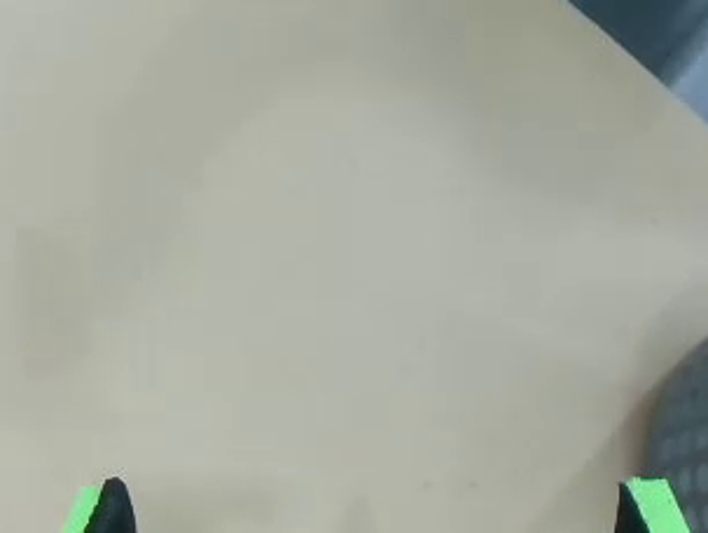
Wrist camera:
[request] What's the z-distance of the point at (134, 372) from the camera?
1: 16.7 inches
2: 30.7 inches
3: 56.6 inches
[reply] 1
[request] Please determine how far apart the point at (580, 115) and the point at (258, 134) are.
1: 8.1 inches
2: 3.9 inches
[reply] 1
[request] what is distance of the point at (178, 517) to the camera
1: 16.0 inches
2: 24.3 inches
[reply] 1
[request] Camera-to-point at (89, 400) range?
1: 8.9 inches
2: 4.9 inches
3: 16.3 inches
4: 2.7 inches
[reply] 3
